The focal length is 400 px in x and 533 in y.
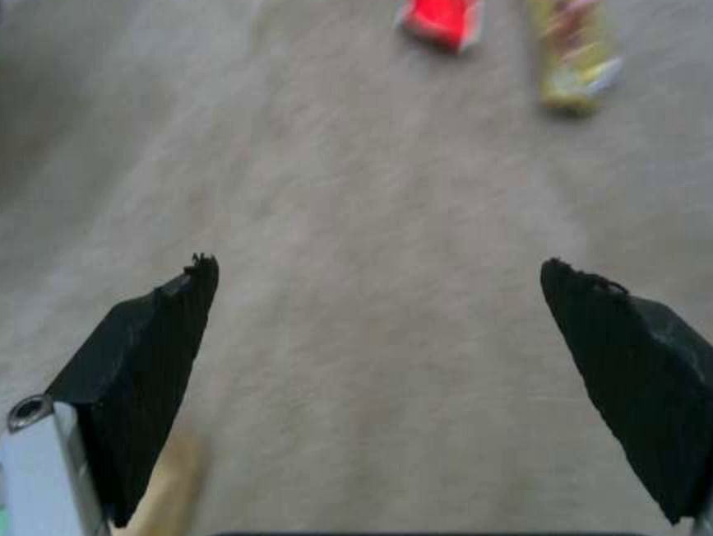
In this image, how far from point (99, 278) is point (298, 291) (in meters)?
0.193

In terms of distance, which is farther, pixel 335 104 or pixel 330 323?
pixel 335 104

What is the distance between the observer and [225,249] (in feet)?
1.183

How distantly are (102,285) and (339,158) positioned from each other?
0.235 metres

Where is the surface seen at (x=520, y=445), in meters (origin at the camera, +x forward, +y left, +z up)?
(0.267, -0.110, -0.088)

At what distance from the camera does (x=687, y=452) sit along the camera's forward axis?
0.075 meters

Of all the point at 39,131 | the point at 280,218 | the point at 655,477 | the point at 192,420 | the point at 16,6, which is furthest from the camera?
the point at 16,6

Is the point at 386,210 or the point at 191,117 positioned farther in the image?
the point at 191,117

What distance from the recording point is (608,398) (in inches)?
3.76

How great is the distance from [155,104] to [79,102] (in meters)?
0.104

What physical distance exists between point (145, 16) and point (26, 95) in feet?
0.528

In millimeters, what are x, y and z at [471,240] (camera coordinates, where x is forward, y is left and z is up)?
(331, -95, 17)

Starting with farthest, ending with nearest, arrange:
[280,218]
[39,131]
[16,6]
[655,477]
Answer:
[16,6] > [39,131] > [280,218] > [655,477]

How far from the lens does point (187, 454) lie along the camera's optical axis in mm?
247

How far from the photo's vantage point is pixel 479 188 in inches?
13.82

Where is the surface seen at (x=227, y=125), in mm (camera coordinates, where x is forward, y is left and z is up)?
(423, 137, 113)

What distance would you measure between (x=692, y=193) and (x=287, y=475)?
356mm

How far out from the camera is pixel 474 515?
0.253 meters

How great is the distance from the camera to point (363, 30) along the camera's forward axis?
454 millimetres

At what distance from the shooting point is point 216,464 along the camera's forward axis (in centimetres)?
28.6

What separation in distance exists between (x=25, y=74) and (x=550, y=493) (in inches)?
26.49

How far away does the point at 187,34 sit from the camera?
0.497 meters

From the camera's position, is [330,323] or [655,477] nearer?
[655,477]
